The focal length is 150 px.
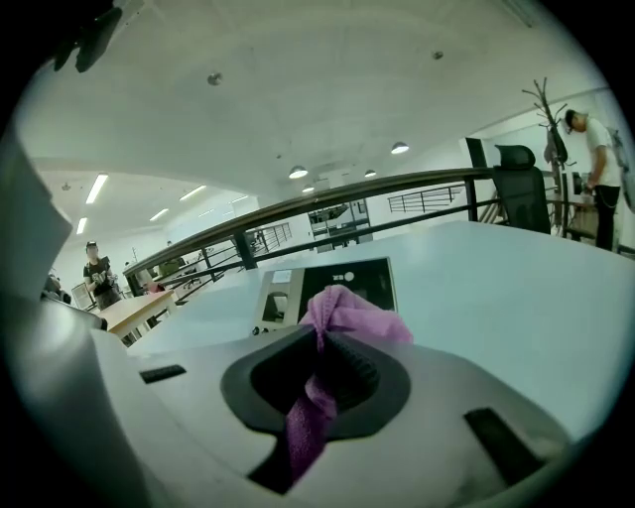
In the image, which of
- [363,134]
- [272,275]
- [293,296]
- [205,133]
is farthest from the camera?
[363,134]

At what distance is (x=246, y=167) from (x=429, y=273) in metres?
4.511

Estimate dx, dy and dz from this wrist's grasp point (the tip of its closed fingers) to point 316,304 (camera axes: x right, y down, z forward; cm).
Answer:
(0.5, -1.2, 0.3)

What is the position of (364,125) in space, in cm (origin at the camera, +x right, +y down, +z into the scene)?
(126.6, -340.9, 329.4)

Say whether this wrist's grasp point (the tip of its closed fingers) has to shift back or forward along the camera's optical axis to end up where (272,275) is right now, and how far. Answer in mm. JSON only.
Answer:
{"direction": "forward", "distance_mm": 78}

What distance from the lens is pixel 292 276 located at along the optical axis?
171mm

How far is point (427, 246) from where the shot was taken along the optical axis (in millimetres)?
389

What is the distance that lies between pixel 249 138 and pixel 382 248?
3986 mm

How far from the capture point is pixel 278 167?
4421mm

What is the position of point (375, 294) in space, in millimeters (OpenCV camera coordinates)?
(51, 39, 124)

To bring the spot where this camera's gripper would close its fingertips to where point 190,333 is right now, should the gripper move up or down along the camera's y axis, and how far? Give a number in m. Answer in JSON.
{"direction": "down", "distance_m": 0.132}

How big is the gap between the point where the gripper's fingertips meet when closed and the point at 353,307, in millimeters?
35

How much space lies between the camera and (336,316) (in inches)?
4.08

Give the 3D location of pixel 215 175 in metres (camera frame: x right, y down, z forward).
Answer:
(-2.285, -1.667, 2.740)

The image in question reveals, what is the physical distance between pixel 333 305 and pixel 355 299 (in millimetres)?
18

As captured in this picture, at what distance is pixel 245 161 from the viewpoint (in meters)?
3.332

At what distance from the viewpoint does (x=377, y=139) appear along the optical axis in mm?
3875

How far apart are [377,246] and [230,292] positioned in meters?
0.534

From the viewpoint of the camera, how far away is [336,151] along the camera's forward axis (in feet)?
14.637

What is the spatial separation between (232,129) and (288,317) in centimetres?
381.4

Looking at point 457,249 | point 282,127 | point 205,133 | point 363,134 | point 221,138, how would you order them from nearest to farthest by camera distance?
point 457,249, point 205,133, point 221,138, point 282,127, point 363,134

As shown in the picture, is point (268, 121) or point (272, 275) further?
point (268, 121)

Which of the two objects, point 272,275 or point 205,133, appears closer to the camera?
point 272,275

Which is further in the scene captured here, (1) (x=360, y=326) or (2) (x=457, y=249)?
(2) (x=457, y=249)

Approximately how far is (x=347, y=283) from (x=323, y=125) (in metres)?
4.530

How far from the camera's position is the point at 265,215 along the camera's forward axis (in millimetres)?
697

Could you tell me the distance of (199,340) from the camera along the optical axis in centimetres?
22.0
